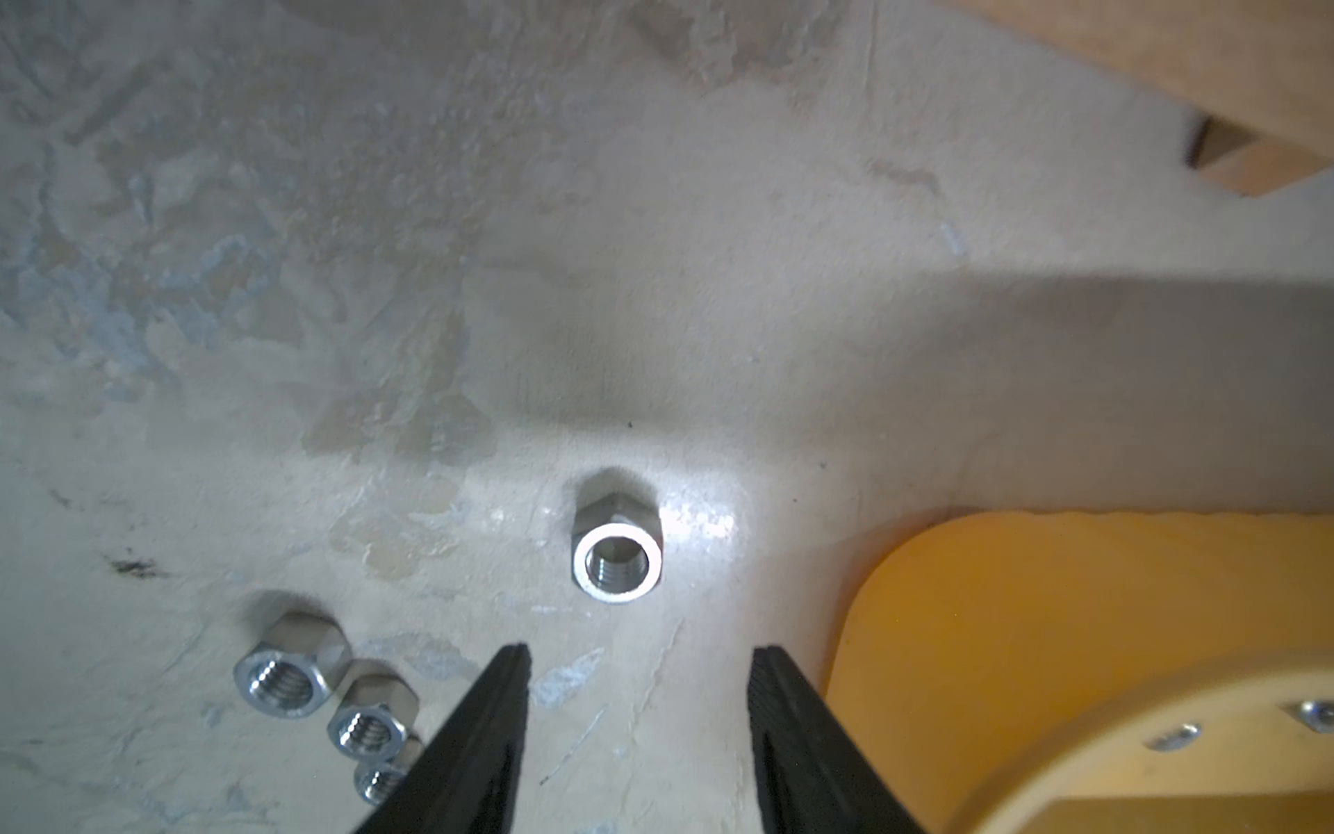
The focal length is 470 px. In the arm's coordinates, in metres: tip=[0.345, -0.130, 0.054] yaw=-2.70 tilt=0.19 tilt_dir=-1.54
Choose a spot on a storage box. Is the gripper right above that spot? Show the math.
Storage box: pixel (1011, 613)
Spot straight below the gripper: (638, 575)
Error right in the picture ≈ 0.076 m
Error up in the picture ≈ 0.009 m (as if seen from straight overhead; perspective puts the point's pixel below the landing spot)
Picture right, in the arm's axes = (cos(yaw), sin(yaw)) = (cos(-2.70), sin(-2.70)) = (-0.904, -0.427)
Picture up, in the arm's axes = (-sin(yaw), cos(yaw)) = (0.427, -0.904)
Move = error right · picture right + error up · picture up = 0.076 · (-0.904, -0.427) + 0.009 · (0.427, -0.904) = (-0.065, -0.041) m
Target = tip + move = (0.345, -0.130) + (-0.065, -0.041) = (0.280, -0.171) m
Length of the move = √((-0.065)² + (-0.041)²) = 0.077 m
Lined up (within 0.02 m)? 0.077 ≥ 0.02, so no
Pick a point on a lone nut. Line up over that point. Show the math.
Lone nut: pixel (618, 562)
Spot straight below the gripper: (638, 575)
Error right in the picture ≈ -0.005 m
Error up in the picture ≈ -0.001 m
Picture right, in the arm's axes = (cos(yaw), sin(yaw)) = (cos(-2.70), sin(-2.70)) = (-0.904, -0.427)
Picture up, in the arm's axes = (-sin(yaw), cos(yaw)) = (0.427, -0.904)
Move = error right · picture right + error up · picture up = -0.005 · (-0.904, -0.427) + (-0.001) · (0.427, -0.904) = (0.004, 0.003) m
Target = tip + move = (0.345, -0.130) + (0.004, 0.003) = (0.349, -0.127) m
Length of the move = √(0.004² + 0.003²) = 0.005 m
Lined up already (within 0.02 m)? 0.005 < 0.02, so yes
